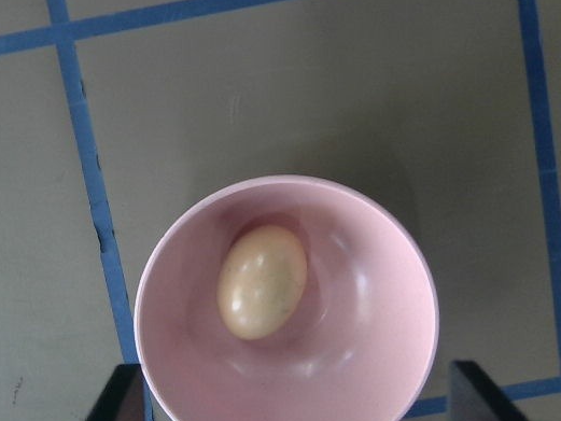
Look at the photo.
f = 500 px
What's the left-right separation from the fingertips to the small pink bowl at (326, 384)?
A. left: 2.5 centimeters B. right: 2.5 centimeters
B
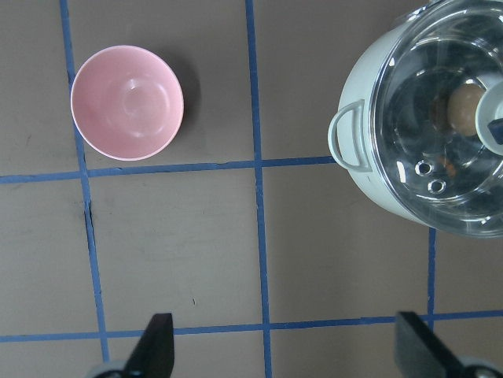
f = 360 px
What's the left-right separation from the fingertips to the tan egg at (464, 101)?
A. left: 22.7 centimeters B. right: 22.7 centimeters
B
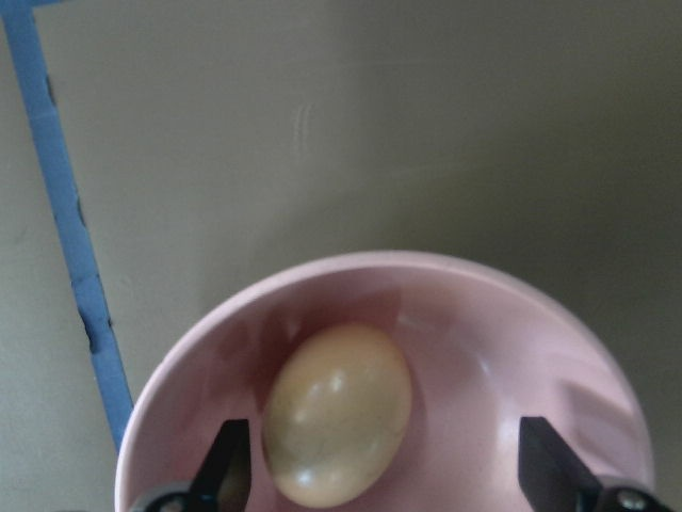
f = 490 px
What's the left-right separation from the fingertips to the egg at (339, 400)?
Left: 1.4 centimeters
